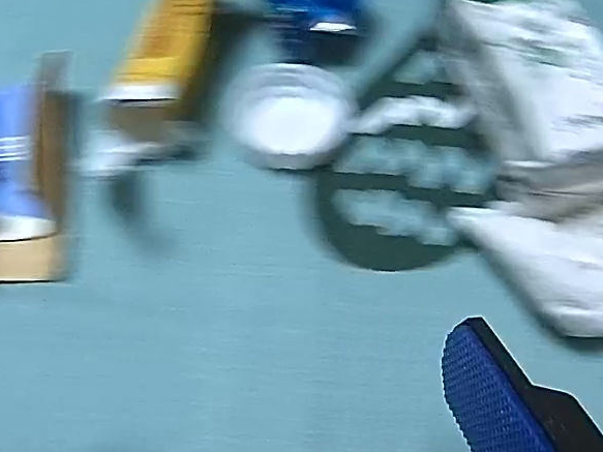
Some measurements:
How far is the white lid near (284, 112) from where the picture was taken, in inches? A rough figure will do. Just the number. 9
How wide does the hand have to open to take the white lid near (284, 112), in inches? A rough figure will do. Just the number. 2
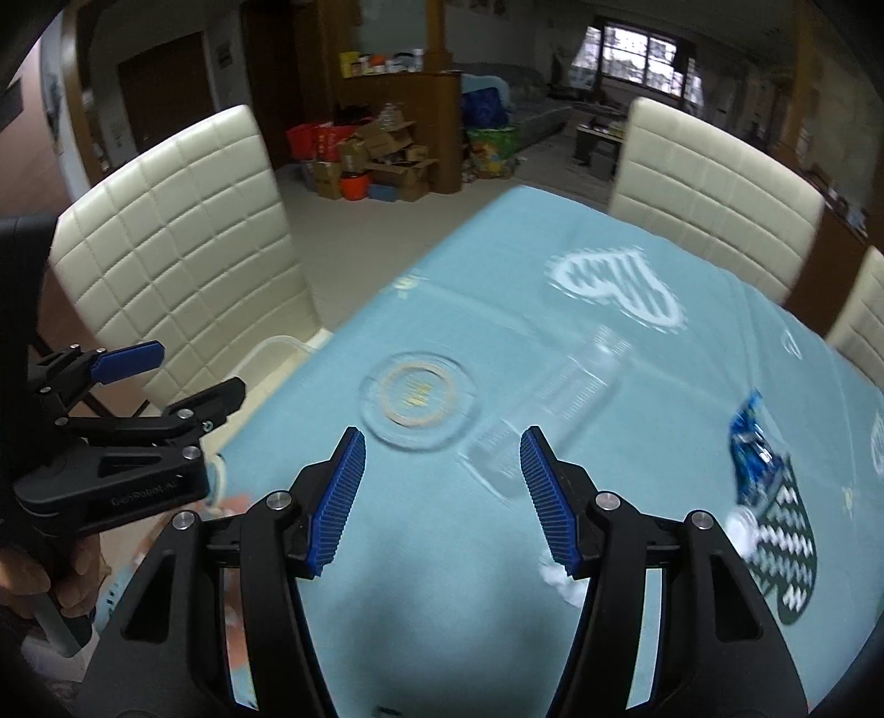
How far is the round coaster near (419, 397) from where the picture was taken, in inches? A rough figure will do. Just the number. 10
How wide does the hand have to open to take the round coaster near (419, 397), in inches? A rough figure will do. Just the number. 3
